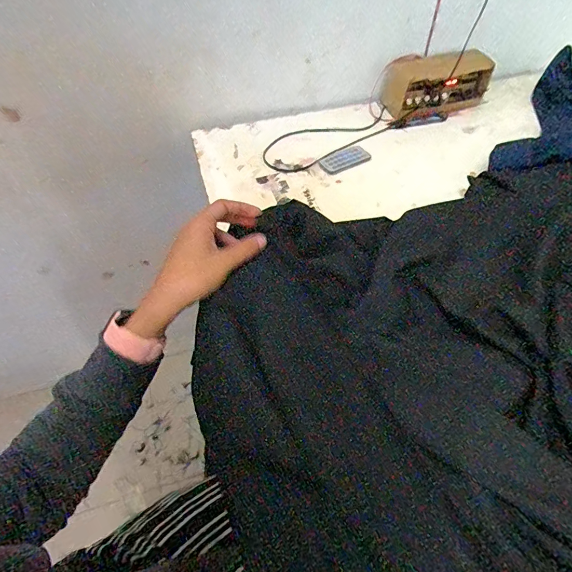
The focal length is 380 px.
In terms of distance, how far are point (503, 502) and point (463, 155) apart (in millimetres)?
523

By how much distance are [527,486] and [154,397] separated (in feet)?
3.373

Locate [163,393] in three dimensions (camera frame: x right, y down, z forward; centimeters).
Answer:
(-37.3, 32.9, 115.9)

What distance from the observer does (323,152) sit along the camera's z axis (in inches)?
25.52

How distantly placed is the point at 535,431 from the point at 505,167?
35.7 cm

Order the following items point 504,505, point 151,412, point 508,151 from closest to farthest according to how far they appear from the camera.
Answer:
point 504,505 < point 508,151 < point 151,412

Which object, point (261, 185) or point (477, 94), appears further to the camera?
point (477, 94)

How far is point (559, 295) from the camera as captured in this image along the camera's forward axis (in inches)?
15.29

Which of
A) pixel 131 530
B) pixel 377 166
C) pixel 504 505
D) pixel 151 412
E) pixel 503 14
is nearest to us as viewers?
pixel 504 505

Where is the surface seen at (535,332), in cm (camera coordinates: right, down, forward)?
(25.0, 4.7, 38.0)

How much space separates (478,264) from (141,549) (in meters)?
0.493

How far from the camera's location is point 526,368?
1.220 ft

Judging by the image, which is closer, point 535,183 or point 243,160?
point 535,183

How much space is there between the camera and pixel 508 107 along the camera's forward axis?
71.8 centimetres

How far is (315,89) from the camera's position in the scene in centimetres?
71.7

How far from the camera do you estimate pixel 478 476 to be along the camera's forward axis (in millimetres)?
364

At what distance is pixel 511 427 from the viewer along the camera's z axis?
0.364m

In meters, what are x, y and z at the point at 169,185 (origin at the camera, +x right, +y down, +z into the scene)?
(-0.240, -0.208, 0.783)

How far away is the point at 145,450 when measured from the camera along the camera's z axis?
3.509ft

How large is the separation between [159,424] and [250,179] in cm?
82.4

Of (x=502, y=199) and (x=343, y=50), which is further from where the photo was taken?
(x=343, y=50)

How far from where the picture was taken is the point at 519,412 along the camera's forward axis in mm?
363

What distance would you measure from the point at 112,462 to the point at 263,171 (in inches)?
35.60
